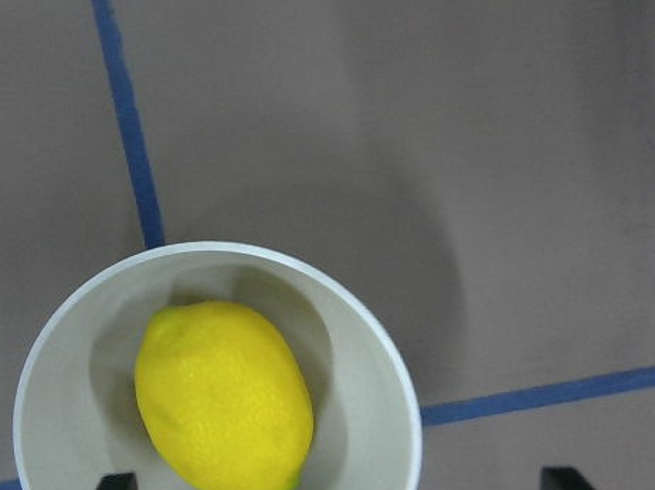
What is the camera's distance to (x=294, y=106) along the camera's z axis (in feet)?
0.953

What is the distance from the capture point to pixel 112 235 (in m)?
0.300

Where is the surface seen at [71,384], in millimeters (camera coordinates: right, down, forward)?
(-104, 57, 262)

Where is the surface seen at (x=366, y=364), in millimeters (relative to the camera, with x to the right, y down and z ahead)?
(16, 49, 272)

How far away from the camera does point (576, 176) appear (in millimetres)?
294

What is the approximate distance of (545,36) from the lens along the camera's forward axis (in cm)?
28.5

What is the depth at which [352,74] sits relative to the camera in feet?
0.945

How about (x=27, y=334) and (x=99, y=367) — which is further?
(x=27, y=334)

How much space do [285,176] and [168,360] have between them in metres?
0.098

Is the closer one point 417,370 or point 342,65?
point 342,65

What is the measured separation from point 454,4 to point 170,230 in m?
0.158

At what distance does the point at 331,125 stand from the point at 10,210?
0.153m

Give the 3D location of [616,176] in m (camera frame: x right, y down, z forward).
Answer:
(0.125, -0.030, 0.294)

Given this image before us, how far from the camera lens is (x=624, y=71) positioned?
0.287 metres

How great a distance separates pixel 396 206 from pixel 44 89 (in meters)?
0.166

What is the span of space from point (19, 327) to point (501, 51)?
25.3cm

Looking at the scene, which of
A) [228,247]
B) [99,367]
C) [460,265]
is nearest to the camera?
[228,247]

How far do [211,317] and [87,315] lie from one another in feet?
0.155

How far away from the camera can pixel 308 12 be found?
284mm

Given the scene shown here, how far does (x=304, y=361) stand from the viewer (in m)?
0.305

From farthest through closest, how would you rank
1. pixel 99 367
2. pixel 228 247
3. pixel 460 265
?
pixel 460 265 → pixel 99 367 → pixel 228 247

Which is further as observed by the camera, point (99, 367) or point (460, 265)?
point (460, 265)

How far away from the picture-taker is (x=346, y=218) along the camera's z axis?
11.71 inches
